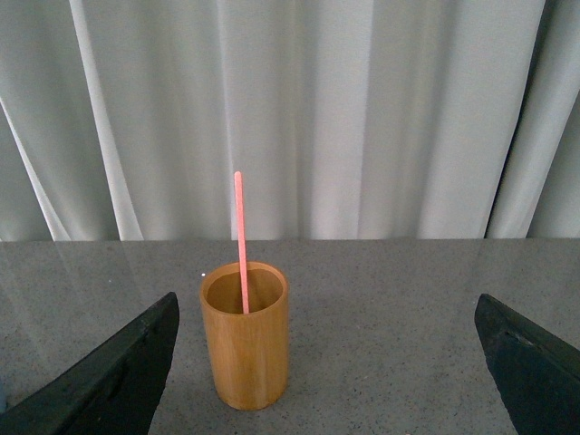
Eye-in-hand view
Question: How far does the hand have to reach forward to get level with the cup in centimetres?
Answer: 14.8 cm

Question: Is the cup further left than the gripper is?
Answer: Yes

